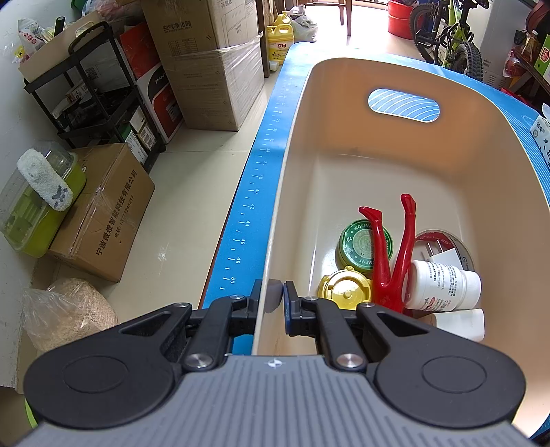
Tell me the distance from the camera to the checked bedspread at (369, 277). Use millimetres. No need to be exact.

no checked bedspread visible

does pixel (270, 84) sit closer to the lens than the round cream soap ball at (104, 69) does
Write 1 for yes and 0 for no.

not in the image

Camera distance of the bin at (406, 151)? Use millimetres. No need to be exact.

256

